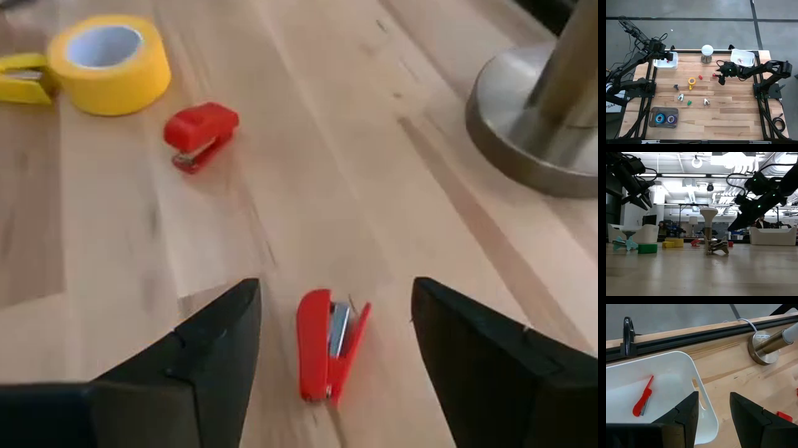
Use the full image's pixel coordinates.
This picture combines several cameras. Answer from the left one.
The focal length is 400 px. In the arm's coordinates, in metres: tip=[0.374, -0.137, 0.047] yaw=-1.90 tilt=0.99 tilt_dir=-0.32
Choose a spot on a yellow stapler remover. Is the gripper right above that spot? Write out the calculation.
Yellow stapler remover: pixel (13, 76)
Spot straight below the gripper: (334, 347)
Error right in the picture ≈ -0.174 m
Error up in the picture ≈ 0.148 m
Picture right, in the arm's axes = (cos(yaw), sin(yaw)) = (cos(-1.90), sin(-1.90)) = (-0.323, -0.946)
Picture up, in the arm's axes = (-sin(yaw), cos(yaw)) = (0.946, -0.323)
Move = error right × picture right + error up × picture up = -0.174 × (-0.323, -0.946) + 0.148 × (0.946, -0.323) = (0.196, 0.117) m
New position = tip + move = (0.374, -0.137) + (0.196, 0.117) = (0.570, -0.020) m
Length of the move = √(0.196² + 0.117²) = 0.228 m
Lined up (within 0.02 m)? 0.228 ≥ 0.02, so no
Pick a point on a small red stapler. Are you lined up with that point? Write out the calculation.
Small red stapler: pixel (199, 132)
Spot straight below the gripper: (334, 347)
Error right in the picture ≈ -0.061 m
Error up in the picture ≈ 0.099 m
Picture right, in the arm's axes = (cos(yaw), sin(yaw)) = (cos(-1.90), sin(-1.90)) = (-0.323, -0.946)
Picture up, in the arm's axes = (-sin(yaw), cos(yaw)) = (0.946, -0.323)
Move = error right × picture right + error up × picture up = -0.061 × (-0.323, -0.946) + 0.099 × (0.946, -0.323) = (0.113, 0.026) m
New position = tip + move = (0.374, -0.137) + (0.113, 0.026) = (0.487, -0.111) m
Length of the move = √(0.113² + 0.026²) = 0.116 m
Lined up (within 0.02 m)? 0.116 ≥ 0.02, so no
